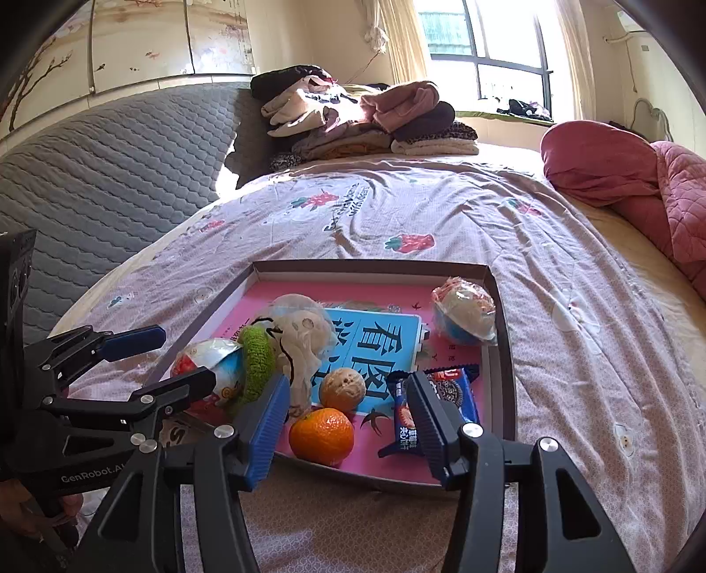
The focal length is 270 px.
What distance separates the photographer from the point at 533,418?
15.4 cm

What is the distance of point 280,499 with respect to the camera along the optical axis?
5.50 inches

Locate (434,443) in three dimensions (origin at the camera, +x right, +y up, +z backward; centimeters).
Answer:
(2.7, -4.4, -7.7)

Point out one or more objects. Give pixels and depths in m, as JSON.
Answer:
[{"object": "orange", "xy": [321, 436], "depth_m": 0.144}, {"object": "cookie packet", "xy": [461, 395], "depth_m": 0.154}]

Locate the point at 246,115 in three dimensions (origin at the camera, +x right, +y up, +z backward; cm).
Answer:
(-51.1, 95.2, -100.9)

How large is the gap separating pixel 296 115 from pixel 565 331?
131.8 cm

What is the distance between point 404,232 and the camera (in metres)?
0.41

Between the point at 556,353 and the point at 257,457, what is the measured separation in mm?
247

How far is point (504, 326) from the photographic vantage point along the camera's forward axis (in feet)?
0.63

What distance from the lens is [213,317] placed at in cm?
29.2

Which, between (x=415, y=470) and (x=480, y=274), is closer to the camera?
(x=415, y=470)

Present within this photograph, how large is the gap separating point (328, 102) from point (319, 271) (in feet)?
3.92

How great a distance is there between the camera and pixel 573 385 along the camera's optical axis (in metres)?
0.16

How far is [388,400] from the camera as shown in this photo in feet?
0.63

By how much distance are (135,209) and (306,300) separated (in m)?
0.80

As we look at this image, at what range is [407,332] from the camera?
24.6cm

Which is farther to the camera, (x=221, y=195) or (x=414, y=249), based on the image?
(x=221, y=195)

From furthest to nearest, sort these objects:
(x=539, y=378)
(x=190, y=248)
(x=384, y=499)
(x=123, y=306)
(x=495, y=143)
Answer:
(x=495, y=143) → (x=190, y=248) → (x=123, y=306) → (x=539, y=378) → (x=384, y=499)
